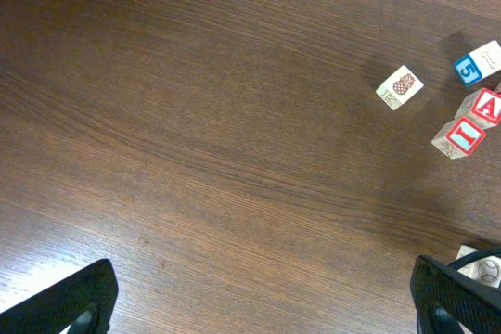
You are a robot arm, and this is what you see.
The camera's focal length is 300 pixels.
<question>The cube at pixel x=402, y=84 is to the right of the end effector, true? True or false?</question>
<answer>True</answer>
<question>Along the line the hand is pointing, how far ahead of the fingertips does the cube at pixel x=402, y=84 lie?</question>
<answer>Roughly 247 mm</answer>
